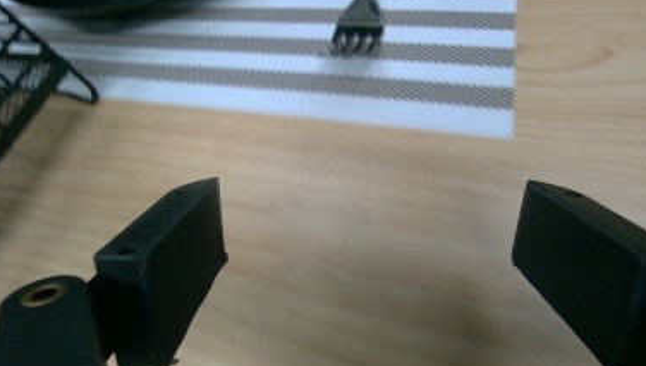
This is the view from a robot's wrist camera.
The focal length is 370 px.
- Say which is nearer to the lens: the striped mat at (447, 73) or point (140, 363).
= point (140, 363)
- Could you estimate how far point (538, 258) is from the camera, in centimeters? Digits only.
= 8.8
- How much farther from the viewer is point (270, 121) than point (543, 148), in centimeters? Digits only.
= 3.1
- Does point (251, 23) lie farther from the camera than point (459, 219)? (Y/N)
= Y
